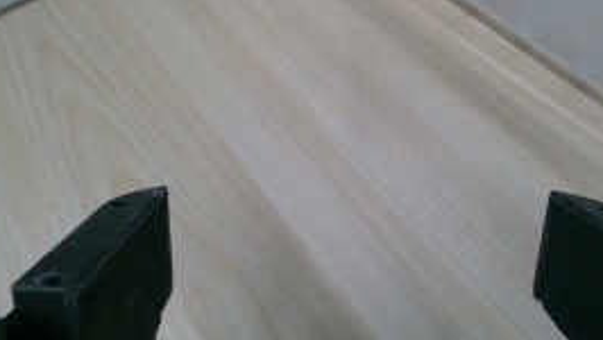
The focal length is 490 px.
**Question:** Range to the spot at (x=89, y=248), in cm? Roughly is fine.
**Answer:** 7 cm

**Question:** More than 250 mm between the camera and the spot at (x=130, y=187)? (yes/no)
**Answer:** No

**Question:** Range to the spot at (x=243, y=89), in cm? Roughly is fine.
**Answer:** 19 cm

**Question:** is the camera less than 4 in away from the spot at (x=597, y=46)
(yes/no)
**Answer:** No

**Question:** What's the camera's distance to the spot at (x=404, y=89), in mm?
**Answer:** 175 mm

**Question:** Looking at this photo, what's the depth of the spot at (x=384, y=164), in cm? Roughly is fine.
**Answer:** 16 cm

